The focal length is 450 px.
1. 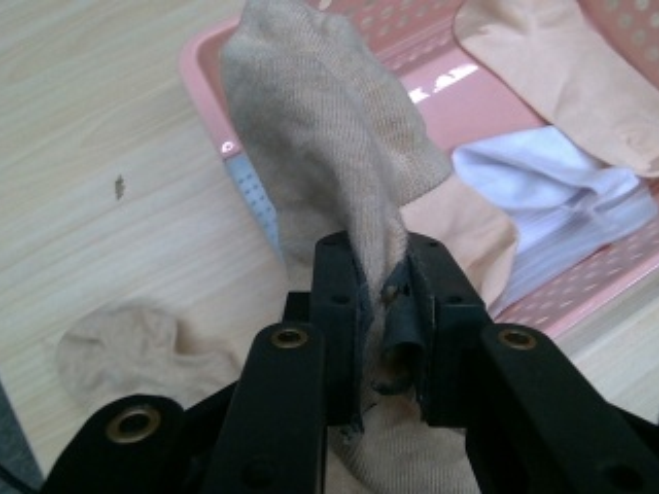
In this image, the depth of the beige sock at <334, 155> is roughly 93 mm.
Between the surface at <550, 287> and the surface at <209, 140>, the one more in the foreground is the surface at <550, 287>.
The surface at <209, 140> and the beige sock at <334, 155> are 227 mm apart.
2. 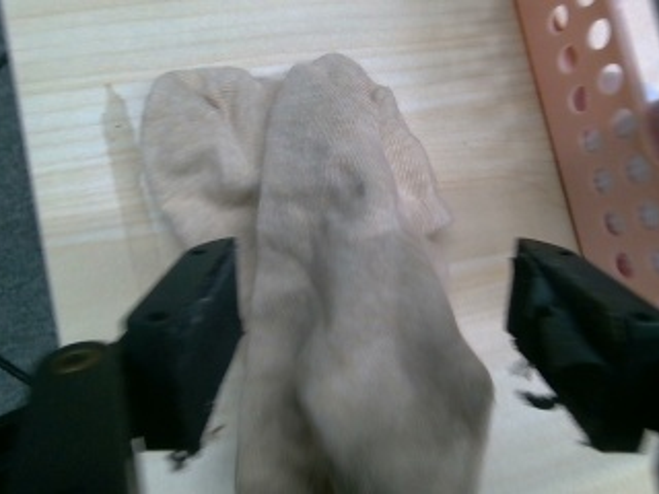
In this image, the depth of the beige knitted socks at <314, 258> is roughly 138 mm.
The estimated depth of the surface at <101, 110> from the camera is 159 mm.
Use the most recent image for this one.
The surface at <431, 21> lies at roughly 177 mm from the camera.
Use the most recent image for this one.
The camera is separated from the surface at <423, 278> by 119 mm.
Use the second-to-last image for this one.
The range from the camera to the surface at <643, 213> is 275 mm.
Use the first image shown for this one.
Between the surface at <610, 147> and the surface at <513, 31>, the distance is 105 mm.
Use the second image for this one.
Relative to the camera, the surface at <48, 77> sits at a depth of 158 mm.
